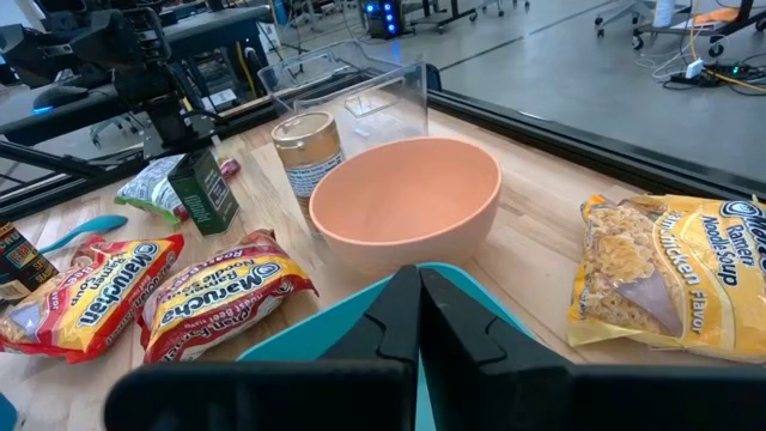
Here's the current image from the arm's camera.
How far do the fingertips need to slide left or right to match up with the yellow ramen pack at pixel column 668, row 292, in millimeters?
right by 151
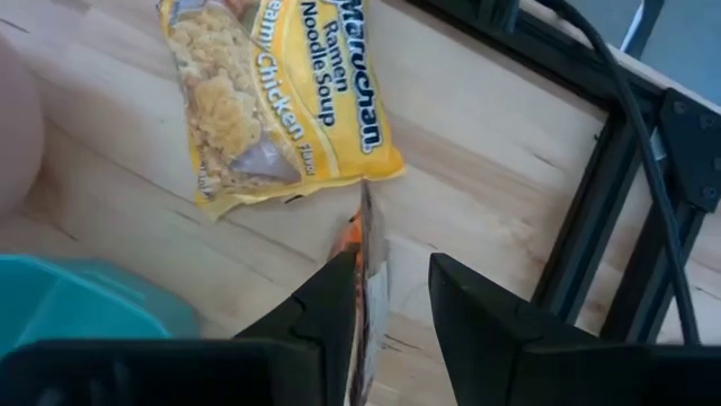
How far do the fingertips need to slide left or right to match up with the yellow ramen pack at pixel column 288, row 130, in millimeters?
left by 47
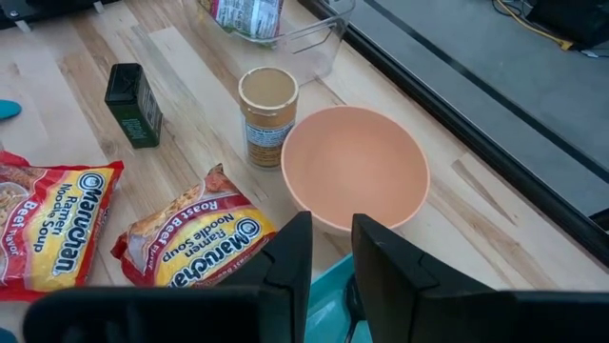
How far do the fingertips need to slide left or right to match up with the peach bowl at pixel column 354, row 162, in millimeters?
right by 48
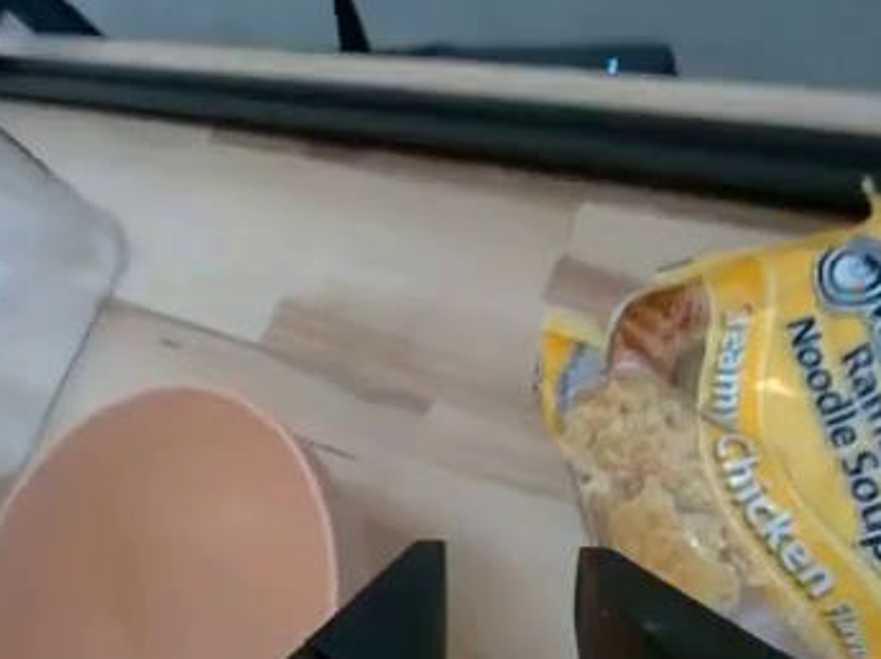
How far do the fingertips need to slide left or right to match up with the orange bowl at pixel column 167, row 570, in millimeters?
left by 114
